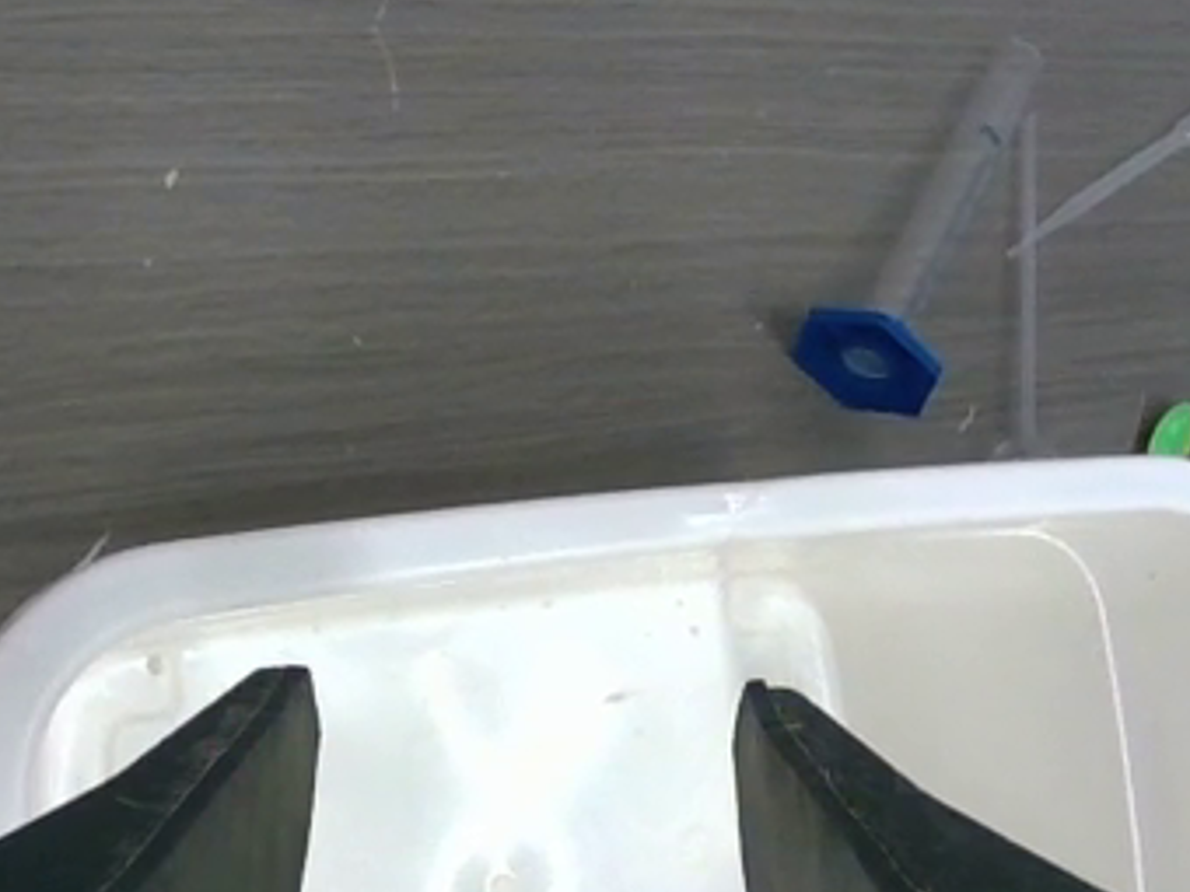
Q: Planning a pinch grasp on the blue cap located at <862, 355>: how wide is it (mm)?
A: 52 millimetres.
